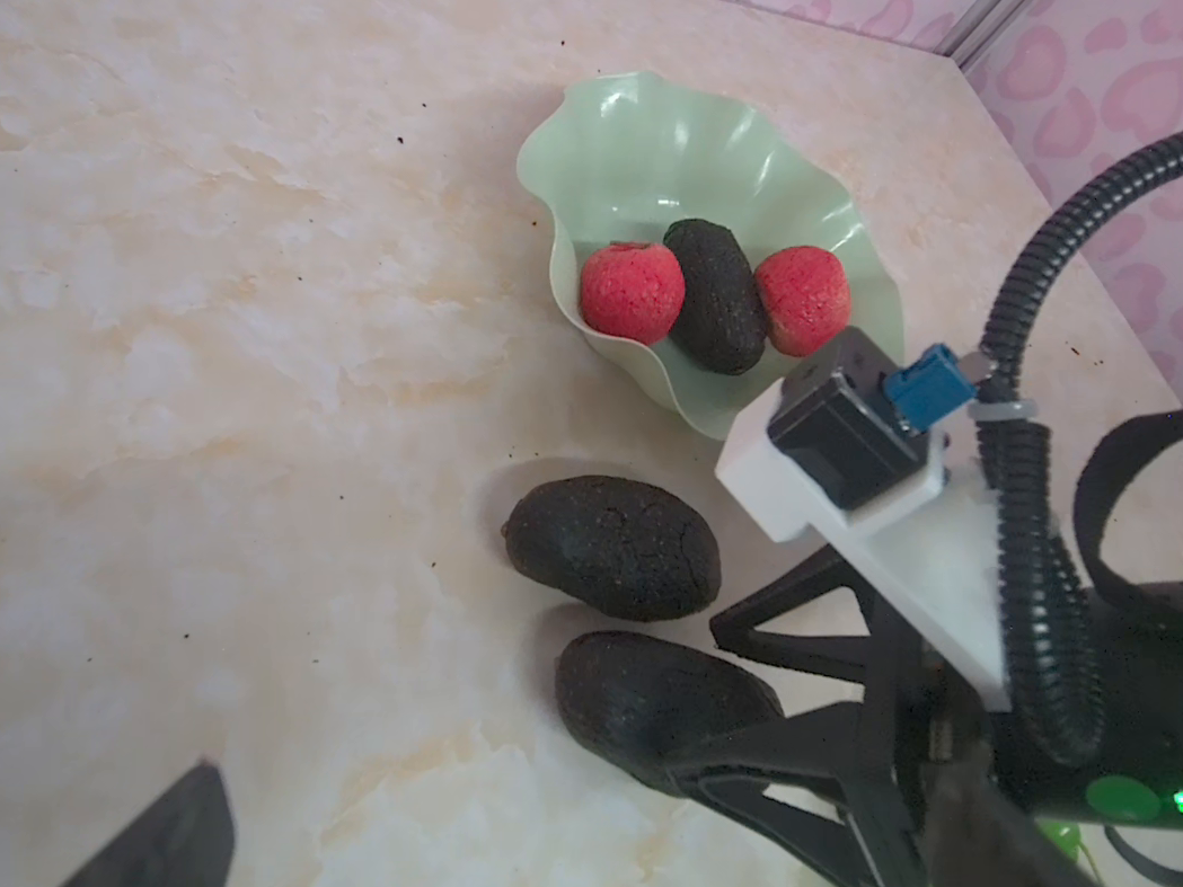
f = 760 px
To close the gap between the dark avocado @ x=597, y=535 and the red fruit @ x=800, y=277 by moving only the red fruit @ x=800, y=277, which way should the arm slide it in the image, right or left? left
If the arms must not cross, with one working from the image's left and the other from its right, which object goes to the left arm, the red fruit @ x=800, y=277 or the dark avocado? the dark avocado
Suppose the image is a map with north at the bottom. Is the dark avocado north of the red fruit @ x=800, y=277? yes
